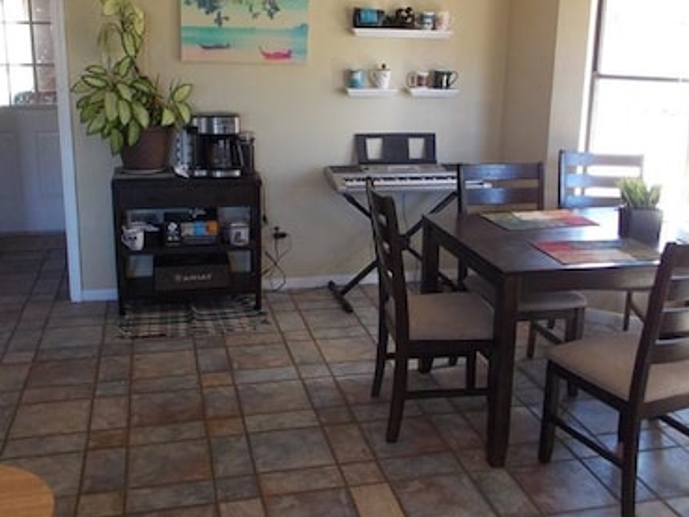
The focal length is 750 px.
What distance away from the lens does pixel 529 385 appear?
3.39 meters

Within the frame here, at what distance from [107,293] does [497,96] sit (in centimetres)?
260

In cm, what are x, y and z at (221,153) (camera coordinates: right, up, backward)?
(-66, 57, -407)

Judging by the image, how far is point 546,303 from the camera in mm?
3184

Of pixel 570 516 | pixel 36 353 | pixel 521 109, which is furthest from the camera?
pixel 521 109

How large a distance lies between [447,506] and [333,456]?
484 millimetres

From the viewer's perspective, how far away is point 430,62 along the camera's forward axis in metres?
4.41

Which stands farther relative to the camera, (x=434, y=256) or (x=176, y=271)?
(x=176, y=271)

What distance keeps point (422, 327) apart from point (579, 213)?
3.38ft

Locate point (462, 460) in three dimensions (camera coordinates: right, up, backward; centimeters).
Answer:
(43, -73, -276)

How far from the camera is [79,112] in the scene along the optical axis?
4020mm

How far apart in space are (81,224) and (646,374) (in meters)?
3.15

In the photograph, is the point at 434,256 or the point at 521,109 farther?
the point at 521,109

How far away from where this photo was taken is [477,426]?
301 centimetres

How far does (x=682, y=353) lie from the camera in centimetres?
233

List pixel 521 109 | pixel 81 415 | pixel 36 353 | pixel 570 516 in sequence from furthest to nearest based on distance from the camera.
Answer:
pixel 521 109, pixel 36 353, pixel 81 415, pixel 570 516

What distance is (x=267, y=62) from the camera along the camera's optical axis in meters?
4.20

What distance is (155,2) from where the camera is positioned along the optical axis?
157 inches

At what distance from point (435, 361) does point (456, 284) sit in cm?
38

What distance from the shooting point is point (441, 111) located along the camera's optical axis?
177 inches

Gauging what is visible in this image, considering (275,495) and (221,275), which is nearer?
(275,495)

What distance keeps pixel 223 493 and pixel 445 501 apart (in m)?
0.74

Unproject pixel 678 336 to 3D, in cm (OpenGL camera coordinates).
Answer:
(104, -24, -233)
